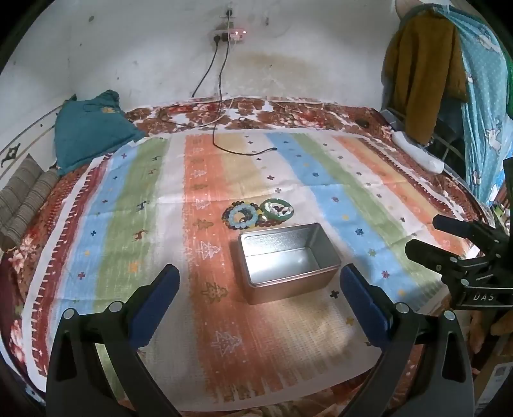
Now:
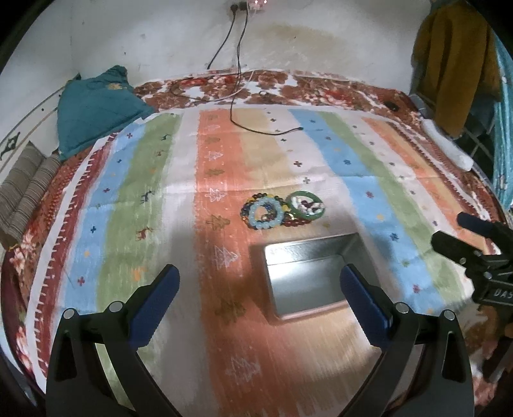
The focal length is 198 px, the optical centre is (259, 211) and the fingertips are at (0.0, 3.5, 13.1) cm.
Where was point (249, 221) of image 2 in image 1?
[229, 223]
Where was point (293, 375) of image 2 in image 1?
[273, 348]
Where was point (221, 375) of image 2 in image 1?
[207, 347]
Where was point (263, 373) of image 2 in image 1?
[245, 346]
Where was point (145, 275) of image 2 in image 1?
[141, 266]
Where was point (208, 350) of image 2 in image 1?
[196, 324]
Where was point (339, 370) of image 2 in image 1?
[315, 342]
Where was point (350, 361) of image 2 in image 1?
[325, 334]
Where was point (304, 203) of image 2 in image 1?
[275, 208]
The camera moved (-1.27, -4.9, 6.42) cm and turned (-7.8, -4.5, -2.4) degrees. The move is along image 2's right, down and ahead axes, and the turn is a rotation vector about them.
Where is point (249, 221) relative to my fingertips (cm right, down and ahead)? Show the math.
Same point in image 1: (229, 223)
Lens distortion: small
With the camera's turn undone = (229, 223) rotated by (7.8, 4.5, 2.4) degrees = (245, 195)
Shift in y = 195 - 221 = -26 px
Pixels from centre = 195 - 211 = -16 px
Depth = (focal length * move down - pixels from centre * move ahead) / shift = (198 * (-4.9) - (-16) * 6.42) / (-26) = (-970.2 - (-102.72)) / (-26) = -867.48 / (-26) = 33.4 cm
Right of the camera = (x - centre x) * depth / focal length = (249 - 259) * 33.4 / 198 = -1.7 cm
Down from the camera = (y - centre y) * depth / focal length = (221 - 211) * 33.4 / 198 = 1.7 cm
From the fingertips = (right, down, depth) - fingertips = (-1.7, 1.7, 33.4) - (0.0, 3.5, 13.1) = (-1.7, -1.8, 20.3) cm
If I closed now, would that point be between the fingertips? no
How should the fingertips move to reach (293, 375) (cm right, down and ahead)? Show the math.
Same point in image 1: (273, 348)
Lens distortion: too large to triangulate
Depth ~ 17.9 cm
Right of the camera ~ 4.2 cm
Down from the camera ~ 20.2 cm
From the fingertips = (right, down, depth) - fingertips = (4.2, 20.2, 17.9) - (0.0, 3.5, 13.1) = (4.2, 16.7, 4.8) cm
If I closed now, would that point be between the fingertips? no
